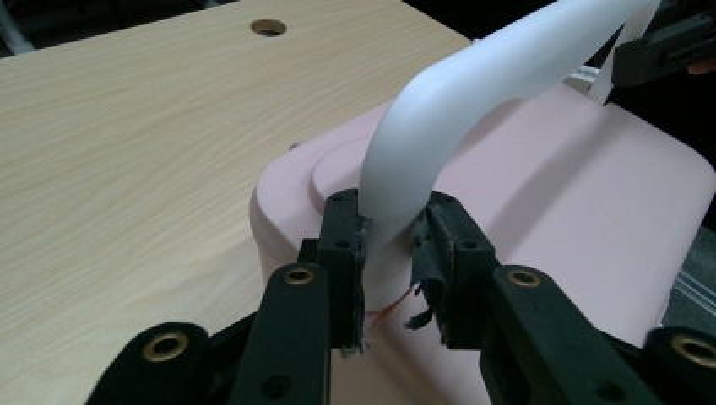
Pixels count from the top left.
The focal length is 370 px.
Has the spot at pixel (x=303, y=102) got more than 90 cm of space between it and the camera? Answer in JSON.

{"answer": false}

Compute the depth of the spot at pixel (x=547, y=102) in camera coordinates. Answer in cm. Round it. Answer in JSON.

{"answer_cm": 21}

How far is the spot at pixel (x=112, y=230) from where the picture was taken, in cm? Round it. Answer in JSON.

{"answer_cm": 29}

